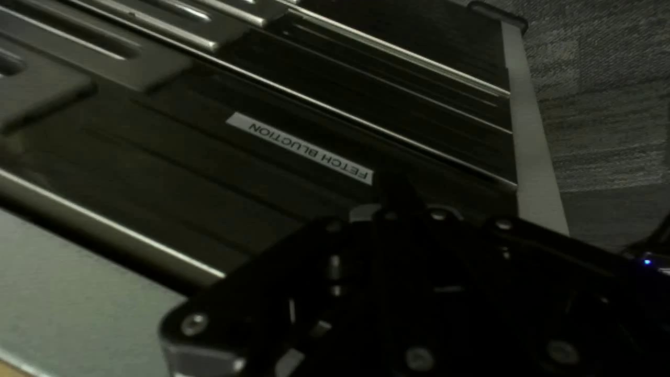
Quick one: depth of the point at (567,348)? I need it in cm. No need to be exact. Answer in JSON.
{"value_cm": 7}

